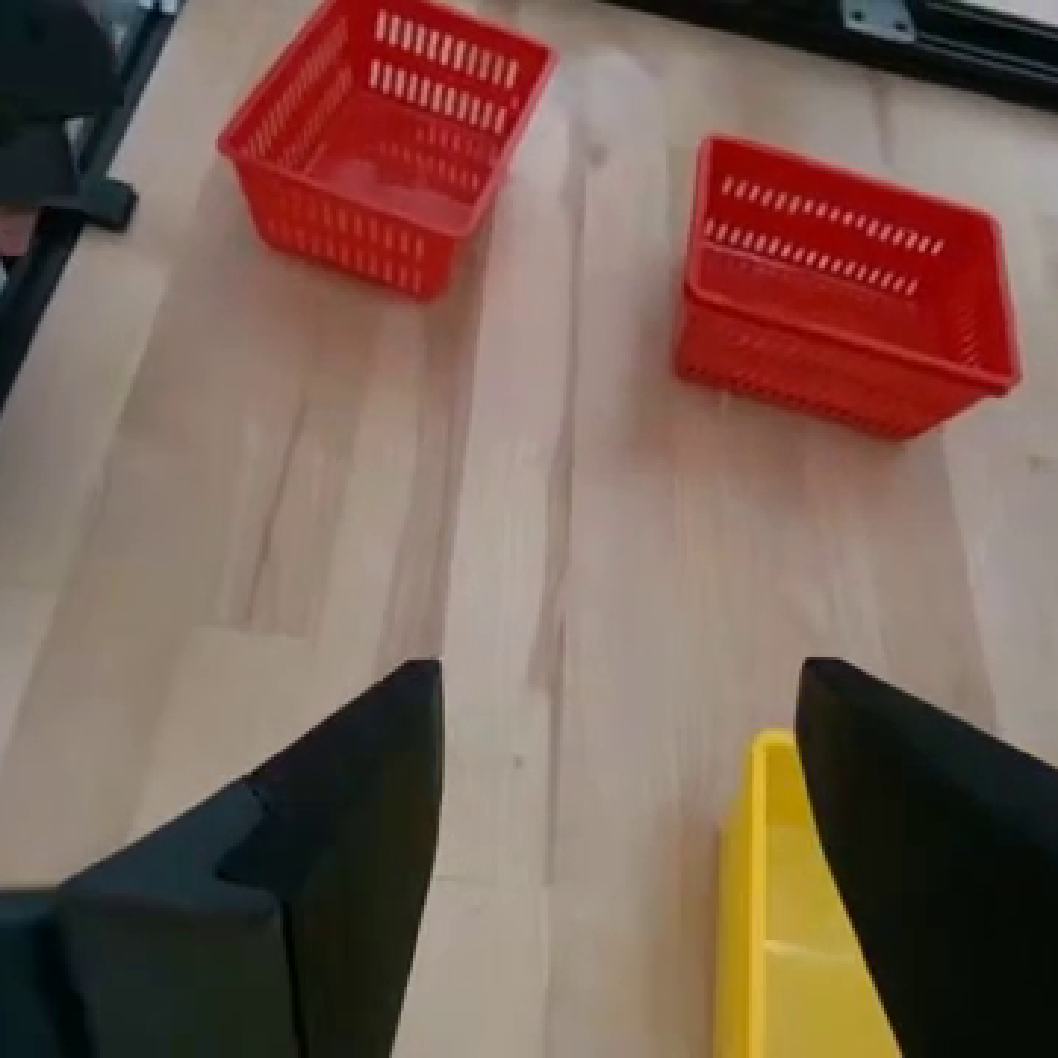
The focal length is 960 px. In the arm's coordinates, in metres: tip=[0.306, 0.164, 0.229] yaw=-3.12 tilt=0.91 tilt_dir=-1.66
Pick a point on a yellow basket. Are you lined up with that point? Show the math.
Yellow basket: pixel (797, 997)
Going straight down, the gripper lands at: (462, 967)
Offset right in the picture ~ 0.112 m
Offset up in the picture ~ -0.007 m
Picture right, in the arm's axes = (cos(yaw), sin(yaw)) = (cos(-3.12), sin(-3.12)) = (-1.000, -0.022)
Picture up, in the arm's axes = (-sin(yaw), cos(yaw)) = (0.022, -1.000)
Move = offset right * picture right + offset up * picture up = 0.112 * (-1.000, -0.022) + (-0.007) * (0.022, -1.000) = (-0.112, 0.005) m
Target = tip + move = (0.306, 0.164) + (-0.112, 0.005) = (0.194, 0.169) m
Distance to move = sqrt((-0.112)**2 + 0.005**2) = 0.112 m
Lined up (within 0.02 m)? 0.112 >= 0.02, so no
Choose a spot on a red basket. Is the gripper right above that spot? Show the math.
Red basket: pixel (888, 257)
Going straight down, the gripper lands at: (462, 967)
Offset right in the picture ~ 0.204 m
Offset up in the picture ~ 0.332 m
Picture right, in the arm's axes = (cos(yaw), sin(yaw)) = (cos(-3.12), sin(-3.12)) = (-1.000, -0.022)
Picture up, in the arm's axes = (-sin(yaw), cos(yaw)) = (0.022, -1.000)
Move = offset right * picture right + offset up * picture up = 0.204 * (-1.000, -0.022) + 0.332 * (0.022, -1.000) = (-0.197, -0.336) m
Target = tip + move = (0.306, 0.164) + (-0.197, -0.336) = (0.109, -0.172) m
Distance to move = sqrt((-0.197)**2 + (-0.336)**2) = 0.389 m
Lined up (within 0.02 m)? 0.389 >= 0.02, so no
